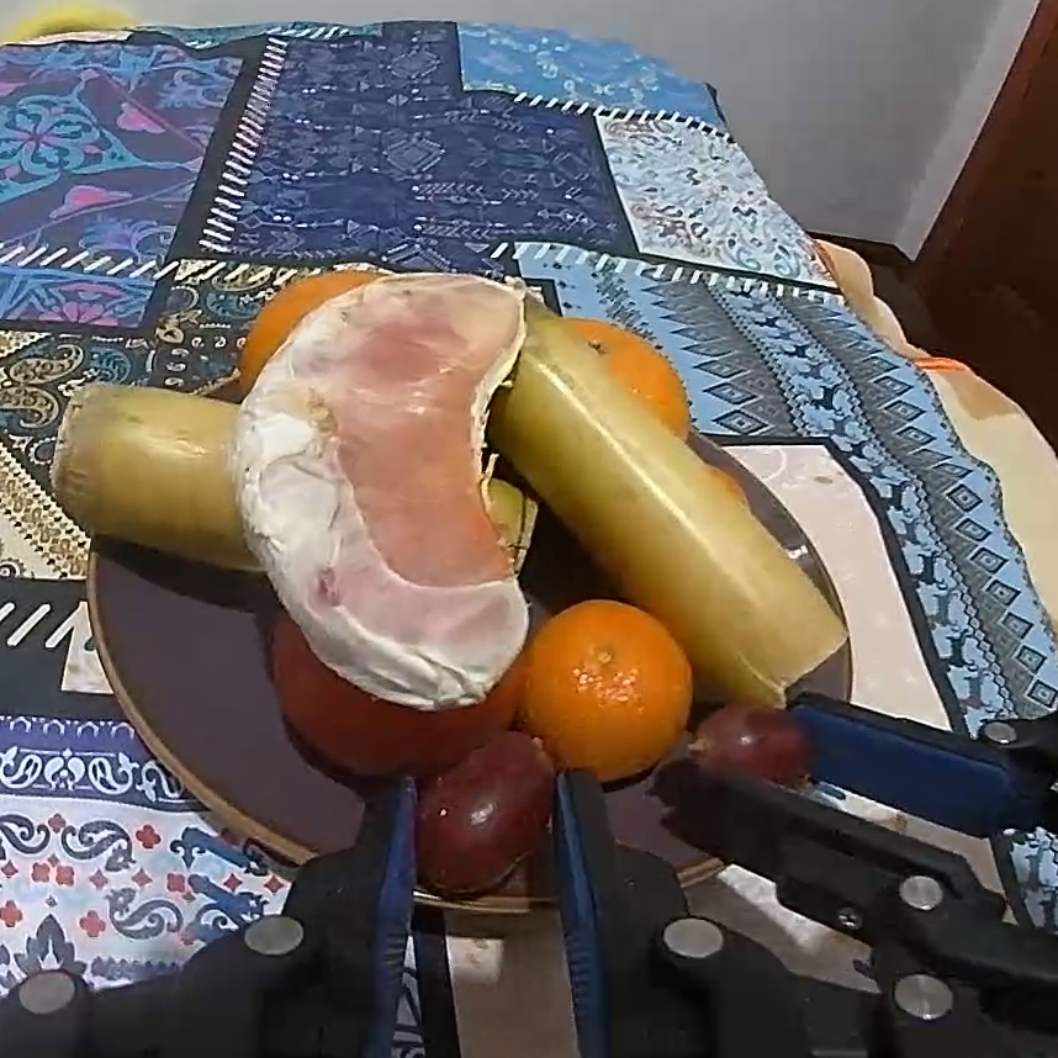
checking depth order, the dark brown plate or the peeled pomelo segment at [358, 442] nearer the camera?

The peeled pomelo segment is closest.

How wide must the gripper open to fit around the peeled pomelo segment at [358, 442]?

Close to 39 mm.

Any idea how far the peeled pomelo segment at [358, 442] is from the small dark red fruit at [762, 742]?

Just about 92 mm.

